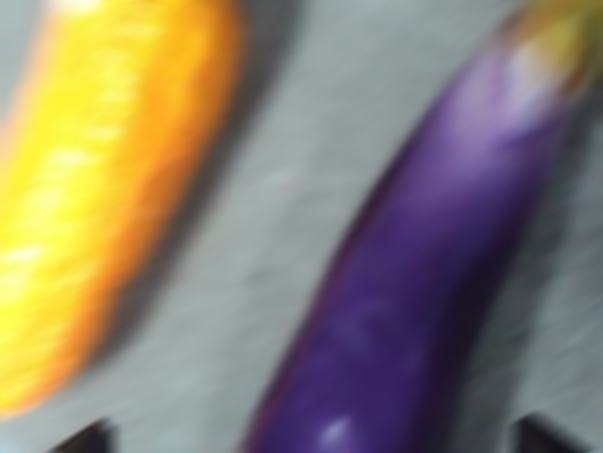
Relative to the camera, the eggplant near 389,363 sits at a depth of 17 centimeters.
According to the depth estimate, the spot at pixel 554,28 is 17 centimeters from the camera.
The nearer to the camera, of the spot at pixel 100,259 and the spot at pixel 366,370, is the spot at pixel 366,370.
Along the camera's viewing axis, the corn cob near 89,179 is 21 centimeters out.
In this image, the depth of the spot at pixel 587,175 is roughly 19 centimeters.
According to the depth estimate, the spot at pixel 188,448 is 23 centimeters from the camera.
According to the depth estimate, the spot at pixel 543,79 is 17 centimeters from the camera.
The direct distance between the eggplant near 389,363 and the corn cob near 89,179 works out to 9 centimeters.
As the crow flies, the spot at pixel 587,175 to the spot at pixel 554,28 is 4 centimeters.
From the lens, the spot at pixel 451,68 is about 20 centimeters away.
